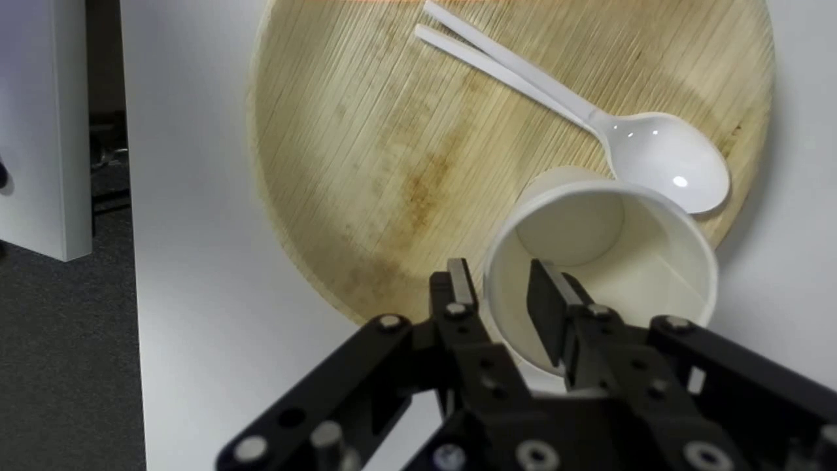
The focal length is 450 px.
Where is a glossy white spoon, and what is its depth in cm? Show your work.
Location: (618, 134)
Edge pixels: (415, 28), (730, 190)
Span in the image = √((730 − 415)² + (190 − 28)²) = 354 px
Real span ≈ 16.6 cm
Depth = focal length × real span ÷ span in the image = 450 × 16.6 ÷ 354 = 21.1 cm
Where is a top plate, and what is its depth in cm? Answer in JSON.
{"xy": [366, 163], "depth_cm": 26.2}
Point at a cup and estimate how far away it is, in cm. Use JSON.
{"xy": [644, 275], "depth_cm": 21.1}
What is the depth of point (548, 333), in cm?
14.5
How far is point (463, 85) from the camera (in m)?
0.235
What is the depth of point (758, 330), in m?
0.257
